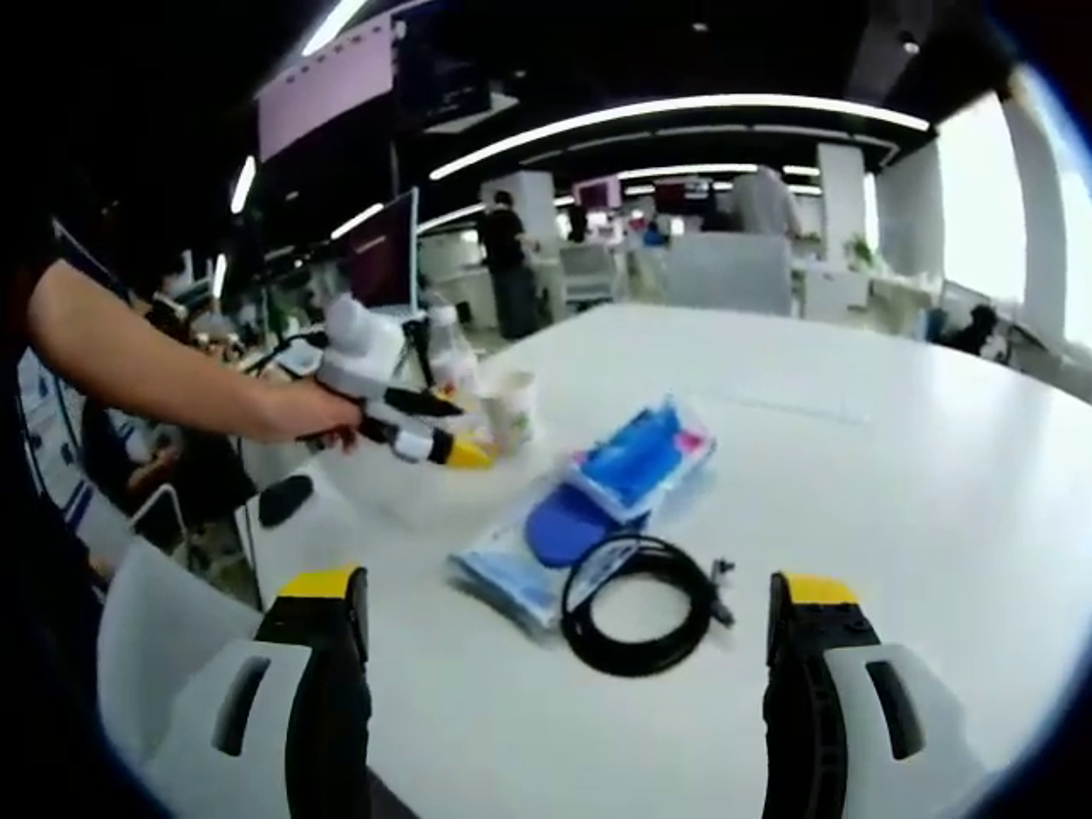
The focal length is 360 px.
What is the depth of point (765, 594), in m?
0.214
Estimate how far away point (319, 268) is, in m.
4.470
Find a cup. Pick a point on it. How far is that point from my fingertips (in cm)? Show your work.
Where the fingertips would meet: pixel (592, 562), depth ≈ 12.8 cm
Cup: pixel (509, 434), depth ≈ 42.1 cm
Ahead = object depth − fingertip depth = 42.1 − 12.8 = 29.3 cm
Right of the fingertips ≈ -7.3 cm
Down from the fingertips ≈ -3.3 cm
Total distance = √(ahead² + right² + down²) = √(29.3² + (-7.3)² + (-3.3)²) = 30.4 cm
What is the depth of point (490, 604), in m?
0.247
